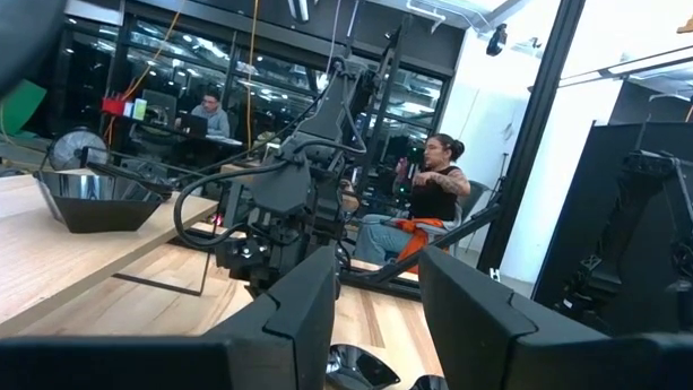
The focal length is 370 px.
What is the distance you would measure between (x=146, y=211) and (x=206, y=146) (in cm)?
368.8

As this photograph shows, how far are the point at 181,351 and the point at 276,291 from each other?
1.59 inches

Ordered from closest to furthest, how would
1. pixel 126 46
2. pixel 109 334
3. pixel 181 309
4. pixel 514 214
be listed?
pixel 109 334 < pixel 181 309 < pixel 514 214 < pixel 126 46

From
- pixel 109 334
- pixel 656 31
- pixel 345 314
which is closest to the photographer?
pixel 109 334

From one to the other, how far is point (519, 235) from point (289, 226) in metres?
3.68

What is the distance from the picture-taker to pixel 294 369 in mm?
58

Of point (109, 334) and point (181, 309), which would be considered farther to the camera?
point (181, 309)

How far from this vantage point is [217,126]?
375.0 centimetres

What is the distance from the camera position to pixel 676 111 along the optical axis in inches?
126.11

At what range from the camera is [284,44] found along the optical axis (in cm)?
377.2

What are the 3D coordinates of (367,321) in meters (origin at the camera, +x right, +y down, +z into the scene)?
(0.036, 0.213, 0.612)

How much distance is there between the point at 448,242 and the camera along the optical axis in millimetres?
739

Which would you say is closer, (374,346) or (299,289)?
(299,289)

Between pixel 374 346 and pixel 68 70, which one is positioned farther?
pixel 68 70

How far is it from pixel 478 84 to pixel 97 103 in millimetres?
4121

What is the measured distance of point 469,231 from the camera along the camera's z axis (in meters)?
0.74

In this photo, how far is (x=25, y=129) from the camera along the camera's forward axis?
155.01 inches

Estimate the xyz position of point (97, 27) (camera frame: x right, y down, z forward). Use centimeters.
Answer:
(-257.8, -173.3, 377.9)

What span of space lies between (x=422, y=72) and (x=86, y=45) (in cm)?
355.8

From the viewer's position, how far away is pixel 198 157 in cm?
377.9

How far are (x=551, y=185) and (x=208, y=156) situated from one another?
3.42 metres

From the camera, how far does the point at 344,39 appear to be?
12.529ft

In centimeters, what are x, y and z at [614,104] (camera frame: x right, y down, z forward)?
(248.8, -84.0, 338.3)
